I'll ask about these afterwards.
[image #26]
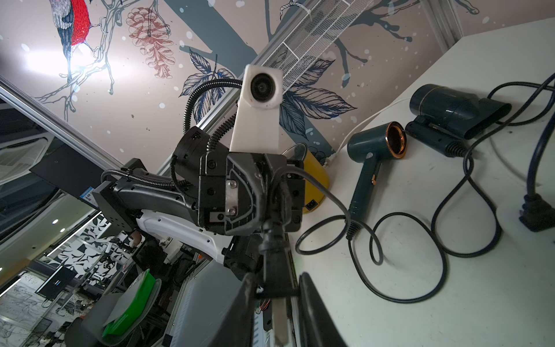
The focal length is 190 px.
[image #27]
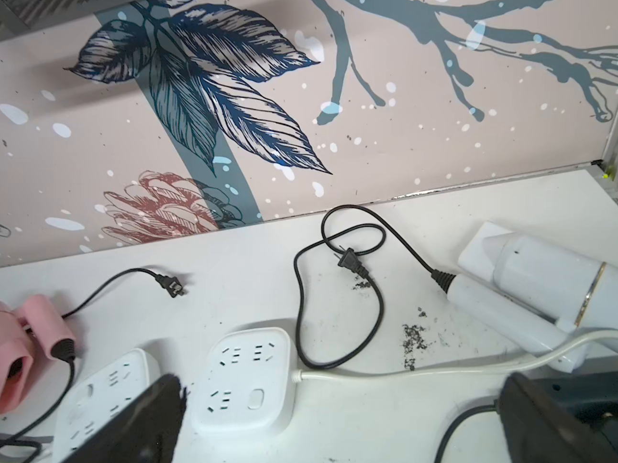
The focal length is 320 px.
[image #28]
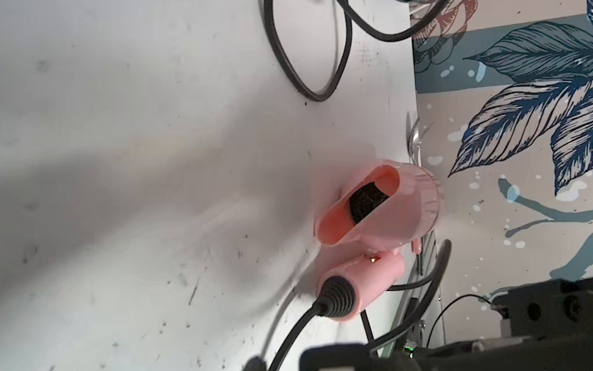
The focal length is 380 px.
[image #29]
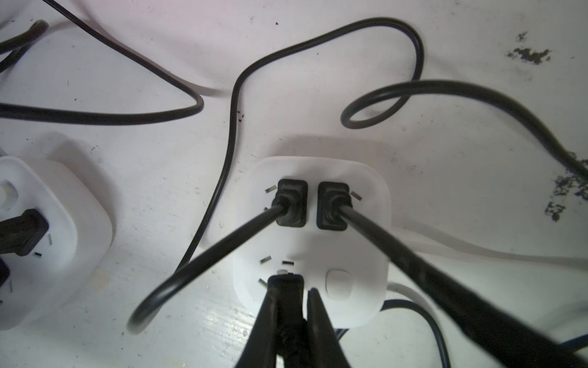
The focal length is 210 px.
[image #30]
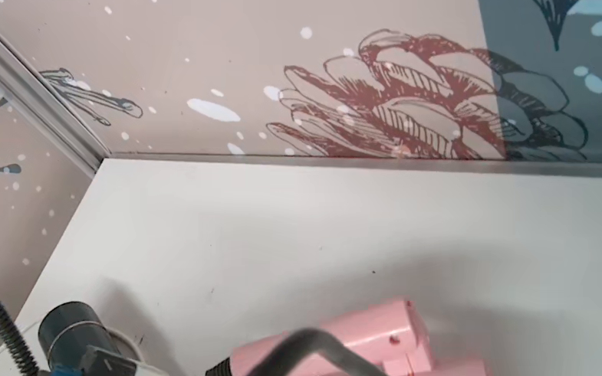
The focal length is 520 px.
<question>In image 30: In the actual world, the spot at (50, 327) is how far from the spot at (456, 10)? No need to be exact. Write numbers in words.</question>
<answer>four hundred twenty-six millimetres</answer>
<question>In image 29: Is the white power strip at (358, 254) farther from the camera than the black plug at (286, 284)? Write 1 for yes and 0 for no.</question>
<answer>1</answer>
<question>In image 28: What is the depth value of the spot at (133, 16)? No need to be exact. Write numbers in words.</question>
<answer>one hundred thirty-seven millimetres</answer>
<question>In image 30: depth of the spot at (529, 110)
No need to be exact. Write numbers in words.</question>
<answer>four hundred forty-eight millimetres</answer>
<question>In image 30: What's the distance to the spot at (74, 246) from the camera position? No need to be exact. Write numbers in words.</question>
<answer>six hundred thirty-seven millimetres</answer>
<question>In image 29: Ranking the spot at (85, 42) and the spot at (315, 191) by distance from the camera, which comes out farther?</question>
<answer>the spot at (85, 42)</answer>
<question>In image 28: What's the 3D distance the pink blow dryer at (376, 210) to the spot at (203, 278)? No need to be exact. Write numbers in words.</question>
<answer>one hundred eighteen millimetres</answer>
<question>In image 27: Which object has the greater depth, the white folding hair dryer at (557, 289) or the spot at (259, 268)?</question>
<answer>the spot at (259, 268)</answer>
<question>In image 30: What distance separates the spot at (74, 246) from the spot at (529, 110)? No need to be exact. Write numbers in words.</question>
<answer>five hundred twelve millimetres</answer>
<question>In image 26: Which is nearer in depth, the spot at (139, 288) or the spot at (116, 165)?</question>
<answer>the spot at (116, 165)</answer>
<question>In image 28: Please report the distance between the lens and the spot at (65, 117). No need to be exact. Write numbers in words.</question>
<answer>one hundred nineteen millimetres</answer>
